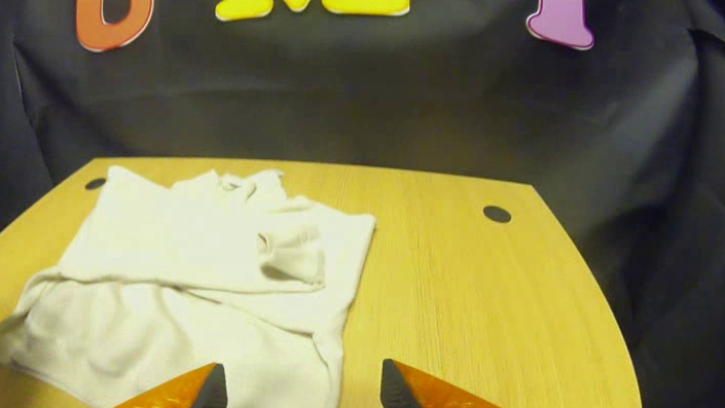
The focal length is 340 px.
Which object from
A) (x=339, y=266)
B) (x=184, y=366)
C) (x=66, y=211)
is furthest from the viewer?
(x=66, y=211)

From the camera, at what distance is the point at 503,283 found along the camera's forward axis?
0.409m

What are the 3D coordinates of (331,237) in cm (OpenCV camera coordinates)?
(-4.4, 5.6, 47.5)

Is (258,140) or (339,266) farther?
(258,140)

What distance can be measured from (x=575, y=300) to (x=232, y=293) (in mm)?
453

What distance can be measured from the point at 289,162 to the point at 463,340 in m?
0.545

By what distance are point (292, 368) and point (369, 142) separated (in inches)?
20.44

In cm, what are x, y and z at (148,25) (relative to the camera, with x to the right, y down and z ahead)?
(-43.0, -46.1, 50.4)

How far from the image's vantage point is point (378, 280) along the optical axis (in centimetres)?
40.6

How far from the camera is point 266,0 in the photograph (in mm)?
492

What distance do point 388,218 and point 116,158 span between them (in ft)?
2.405

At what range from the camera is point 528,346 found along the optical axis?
310mm

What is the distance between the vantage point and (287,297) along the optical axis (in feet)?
1.149

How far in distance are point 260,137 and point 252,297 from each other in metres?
0.450

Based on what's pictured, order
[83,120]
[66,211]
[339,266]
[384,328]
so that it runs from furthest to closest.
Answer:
[83,120] → [66,211] → [339,266] → [384,328]

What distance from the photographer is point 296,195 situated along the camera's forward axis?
1.923 ft

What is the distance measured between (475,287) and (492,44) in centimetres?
47.2

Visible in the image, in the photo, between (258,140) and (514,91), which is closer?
(514,91)

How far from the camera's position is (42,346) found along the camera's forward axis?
0.194 metres

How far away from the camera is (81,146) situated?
0.680 meters

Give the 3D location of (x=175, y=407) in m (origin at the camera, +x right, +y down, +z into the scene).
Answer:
(-0.065, 0.084, 0.084)

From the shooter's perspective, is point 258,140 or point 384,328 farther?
point 258,140

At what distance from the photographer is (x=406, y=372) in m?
0.129
